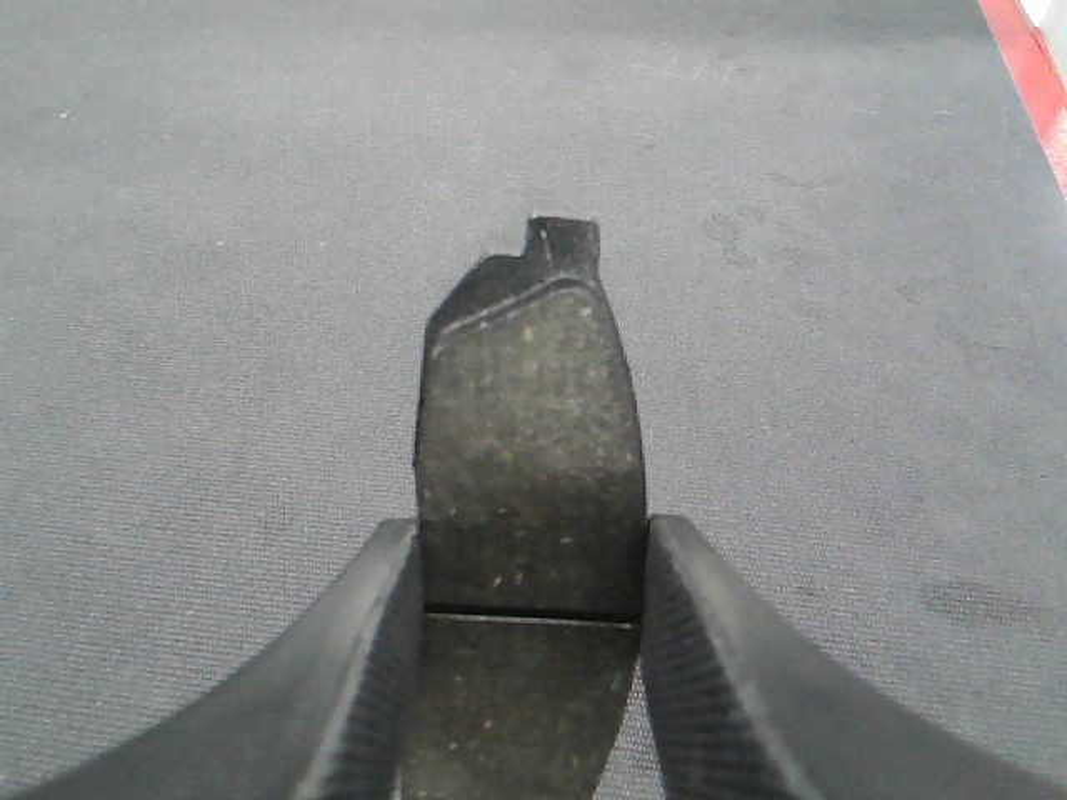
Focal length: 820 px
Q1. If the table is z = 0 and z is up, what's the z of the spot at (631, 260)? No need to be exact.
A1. 0 in

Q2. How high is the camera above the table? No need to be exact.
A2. 12 in

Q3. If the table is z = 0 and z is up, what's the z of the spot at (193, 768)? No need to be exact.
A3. 9 in

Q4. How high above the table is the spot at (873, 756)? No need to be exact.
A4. 9 in

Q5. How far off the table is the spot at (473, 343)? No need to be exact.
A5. 8 in

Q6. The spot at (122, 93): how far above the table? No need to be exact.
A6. 0 in

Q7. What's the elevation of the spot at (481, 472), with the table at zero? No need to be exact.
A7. 8 in

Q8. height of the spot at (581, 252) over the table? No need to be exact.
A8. 8 in

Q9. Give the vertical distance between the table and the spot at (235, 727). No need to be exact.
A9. 9 in

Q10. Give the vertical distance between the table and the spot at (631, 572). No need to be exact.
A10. 7 in

